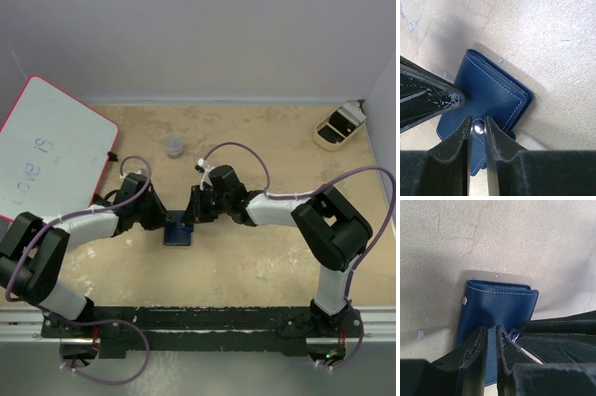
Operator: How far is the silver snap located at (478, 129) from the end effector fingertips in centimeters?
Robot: 1.3
